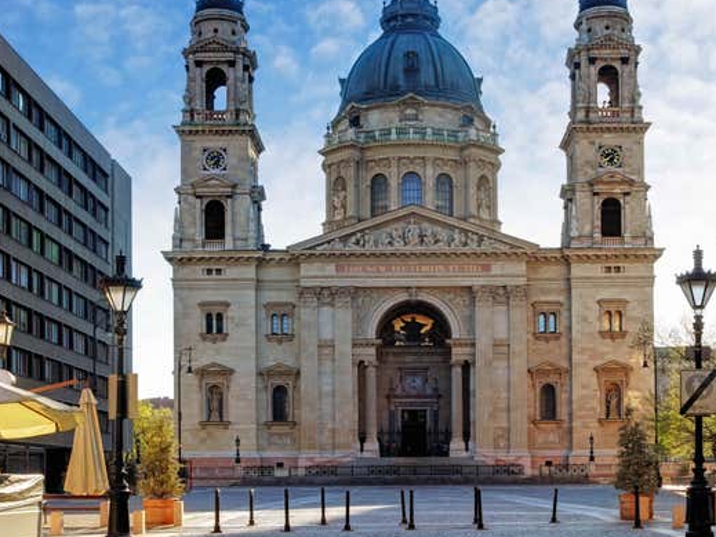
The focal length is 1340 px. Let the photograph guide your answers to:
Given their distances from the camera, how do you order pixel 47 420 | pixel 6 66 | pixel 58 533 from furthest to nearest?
pixel 6 66
pixel 58 533
pixel 47 420

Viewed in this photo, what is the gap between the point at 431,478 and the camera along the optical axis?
69.9 metres

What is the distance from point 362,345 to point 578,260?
1373 centimetres

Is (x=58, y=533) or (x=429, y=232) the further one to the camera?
(x=429, y=232)

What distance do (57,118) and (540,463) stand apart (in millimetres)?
34542

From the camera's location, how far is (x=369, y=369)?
258ft

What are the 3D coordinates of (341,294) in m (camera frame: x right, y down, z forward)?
(-0.96, 1.53, 78.67)

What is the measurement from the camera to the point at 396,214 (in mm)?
78887

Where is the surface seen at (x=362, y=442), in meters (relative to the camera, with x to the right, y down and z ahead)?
(0.25, 10.28, 79.54)

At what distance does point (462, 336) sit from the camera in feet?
258

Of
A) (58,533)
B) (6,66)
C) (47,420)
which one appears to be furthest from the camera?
(6,66)

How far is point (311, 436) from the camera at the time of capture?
255 ft

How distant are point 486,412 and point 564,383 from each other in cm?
519

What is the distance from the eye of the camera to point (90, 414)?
22455 millimetres

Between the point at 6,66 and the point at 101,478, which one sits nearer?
the point at 101,478

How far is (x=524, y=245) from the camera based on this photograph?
7853 centimetres

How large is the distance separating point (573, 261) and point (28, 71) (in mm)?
32677

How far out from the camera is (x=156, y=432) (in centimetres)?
2975

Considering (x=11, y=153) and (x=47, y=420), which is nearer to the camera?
(x=47, y=420)

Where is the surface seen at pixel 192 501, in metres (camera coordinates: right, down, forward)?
(-5.78, 8.15, 47.37)

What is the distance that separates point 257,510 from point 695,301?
66.6 ft

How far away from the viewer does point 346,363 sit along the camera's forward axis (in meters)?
78.1

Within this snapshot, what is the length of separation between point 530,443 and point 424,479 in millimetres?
10225
